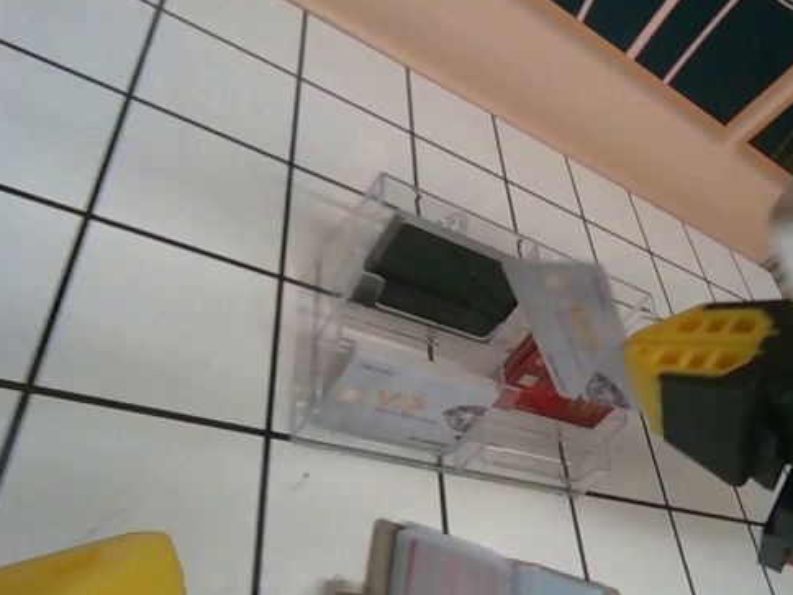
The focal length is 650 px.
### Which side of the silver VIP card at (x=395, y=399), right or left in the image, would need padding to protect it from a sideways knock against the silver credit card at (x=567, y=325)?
Right

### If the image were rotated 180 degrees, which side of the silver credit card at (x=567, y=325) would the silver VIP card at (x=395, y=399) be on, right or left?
Right

